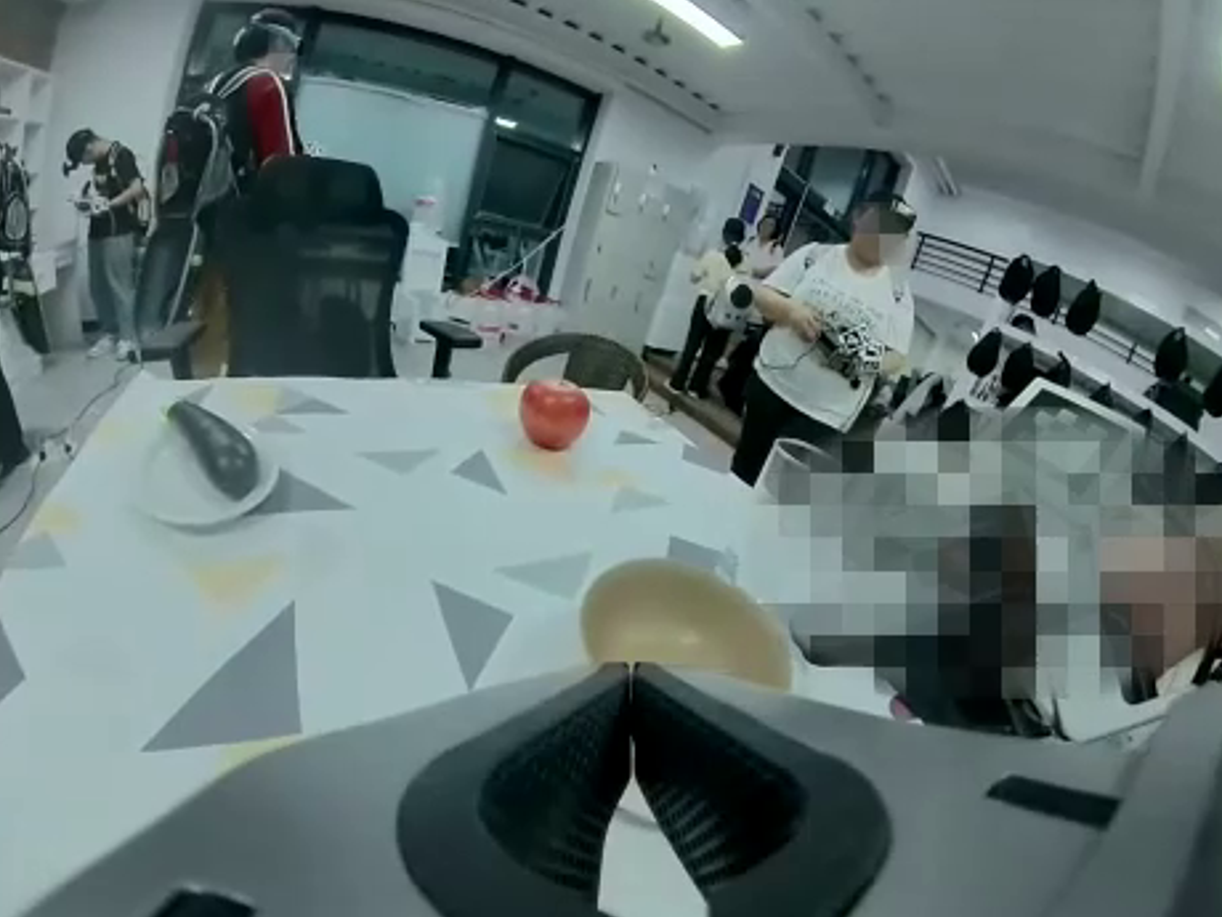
The real width of the red apple is roughly 0.072 metres.
The camera is separated from the red apple by 0.418 metres.
